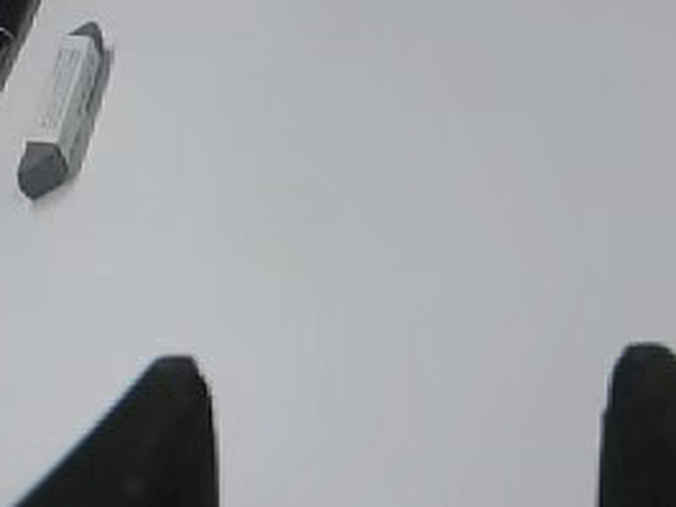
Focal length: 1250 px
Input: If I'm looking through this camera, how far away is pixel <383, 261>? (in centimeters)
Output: About 38.5cm from the camera.
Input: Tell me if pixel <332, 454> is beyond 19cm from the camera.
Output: Yes.
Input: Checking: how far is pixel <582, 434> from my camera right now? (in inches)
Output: About 13.9in.
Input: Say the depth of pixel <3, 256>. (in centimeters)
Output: Estimated at 39.6cm.
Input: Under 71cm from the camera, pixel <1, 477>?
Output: Yes.
